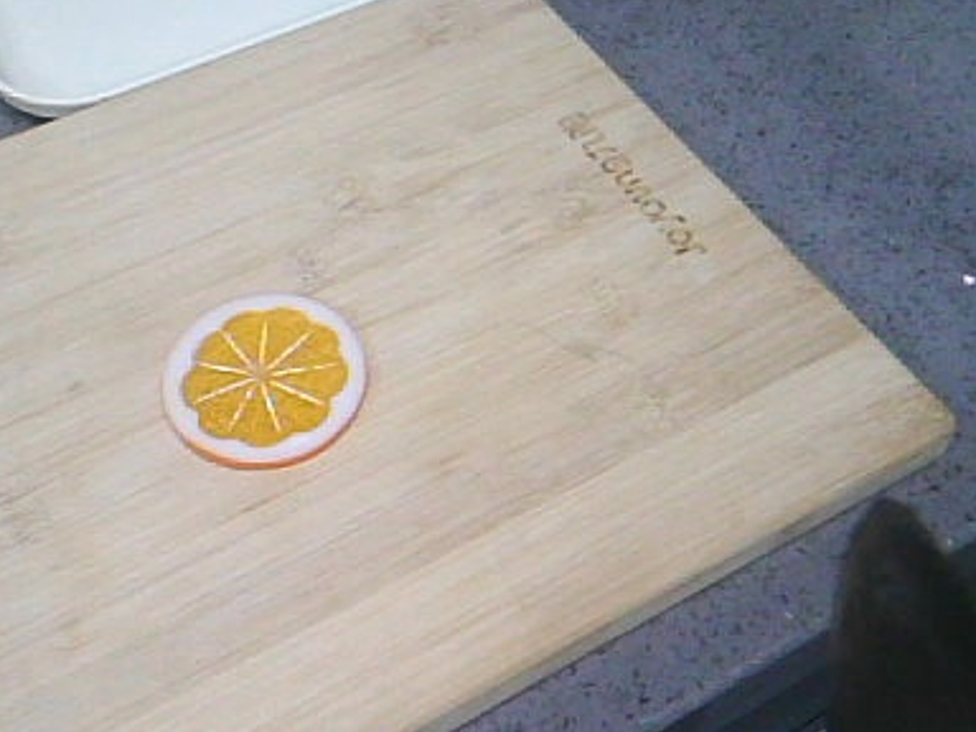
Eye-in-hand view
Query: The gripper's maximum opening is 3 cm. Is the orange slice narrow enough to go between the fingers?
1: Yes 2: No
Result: 2: No
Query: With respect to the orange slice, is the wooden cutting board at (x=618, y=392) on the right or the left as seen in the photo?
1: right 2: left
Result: 1: right
